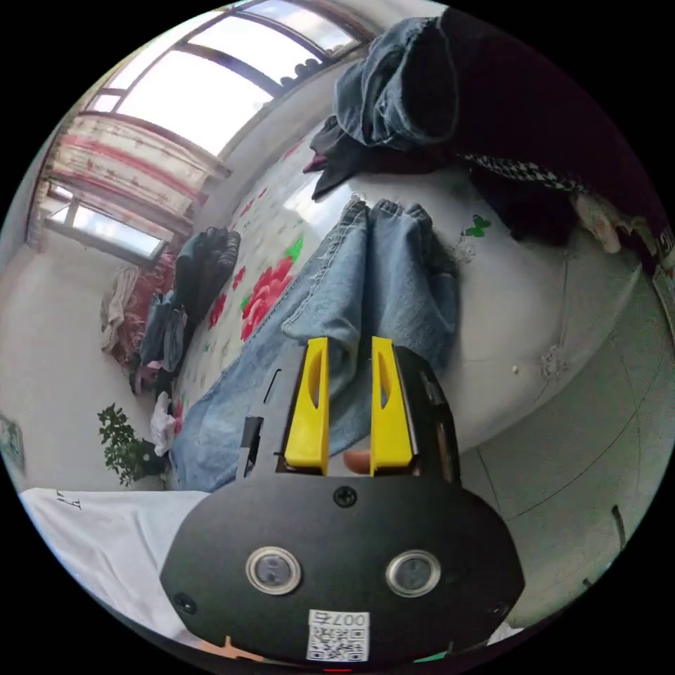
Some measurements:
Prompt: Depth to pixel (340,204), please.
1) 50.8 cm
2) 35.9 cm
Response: 2)

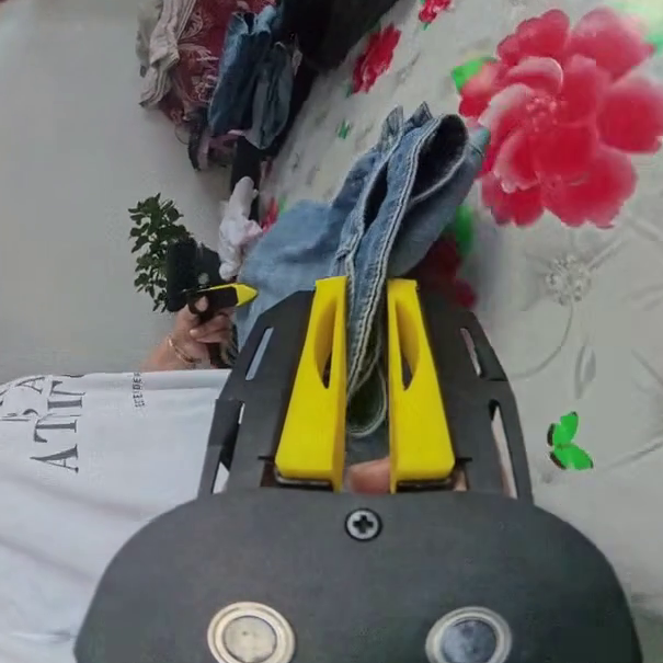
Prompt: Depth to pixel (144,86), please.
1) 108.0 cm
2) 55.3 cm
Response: 1)

